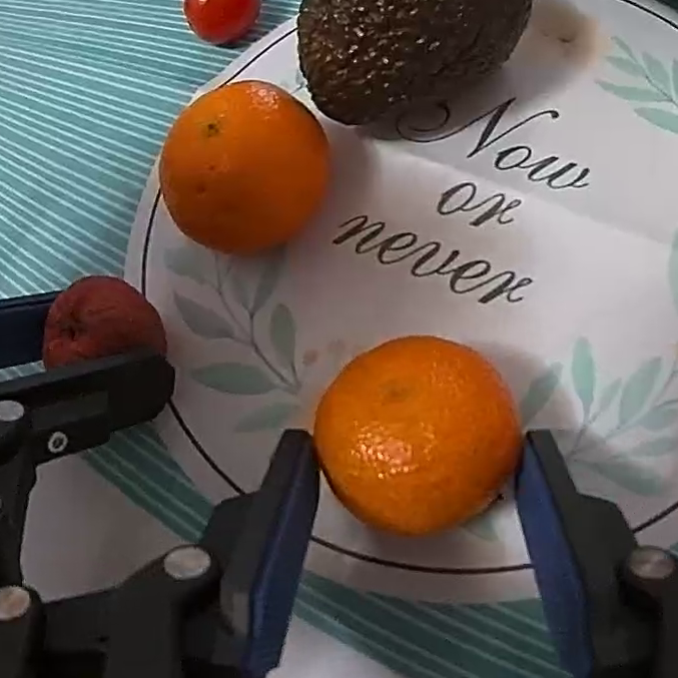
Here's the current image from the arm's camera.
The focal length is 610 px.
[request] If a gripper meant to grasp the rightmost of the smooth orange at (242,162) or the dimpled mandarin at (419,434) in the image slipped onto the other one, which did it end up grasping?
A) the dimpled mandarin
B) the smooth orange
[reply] B
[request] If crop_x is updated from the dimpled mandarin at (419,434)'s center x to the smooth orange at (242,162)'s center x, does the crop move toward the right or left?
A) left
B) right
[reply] A
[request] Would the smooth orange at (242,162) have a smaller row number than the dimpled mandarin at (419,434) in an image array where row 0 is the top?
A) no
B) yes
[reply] B
